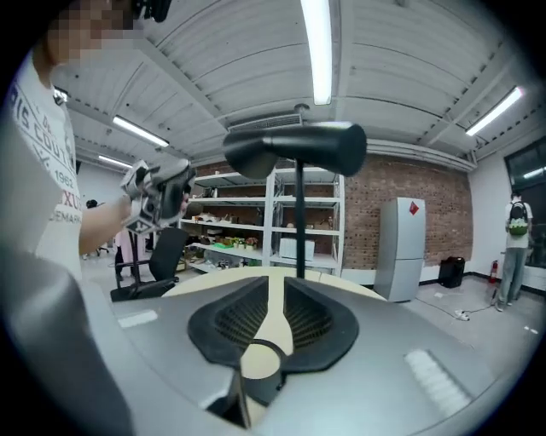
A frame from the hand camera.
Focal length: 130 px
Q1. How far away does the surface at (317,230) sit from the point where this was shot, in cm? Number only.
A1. 155

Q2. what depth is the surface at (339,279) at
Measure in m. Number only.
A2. 0.70

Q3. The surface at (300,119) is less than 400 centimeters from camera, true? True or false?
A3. true

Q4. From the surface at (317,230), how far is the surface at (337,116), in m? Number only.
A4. 1.65

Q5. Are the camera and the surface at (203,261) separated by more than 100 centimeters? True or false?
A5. true

